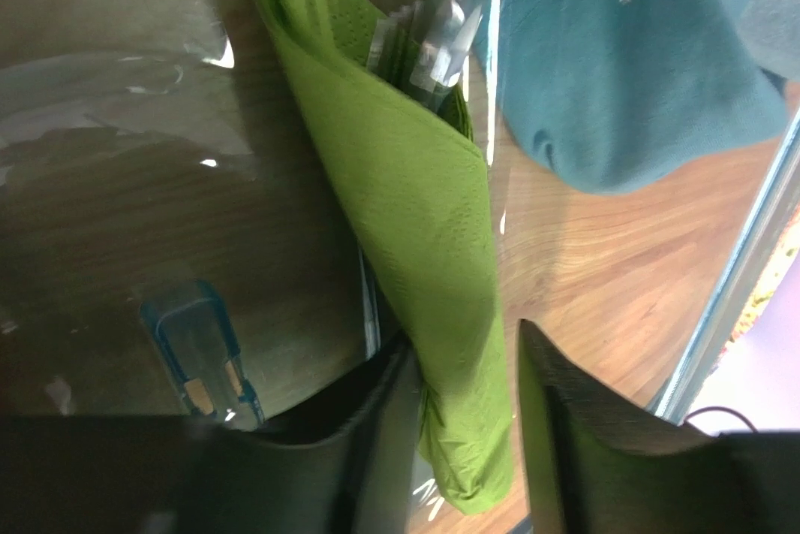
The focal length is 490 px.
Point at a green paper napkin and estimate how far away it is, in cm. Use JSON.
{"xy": [404, 167], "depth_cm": 10.4}
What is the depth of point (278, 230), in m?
0.12
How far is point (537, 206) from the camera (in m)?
0.19
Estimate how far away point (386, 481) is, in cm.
8.1
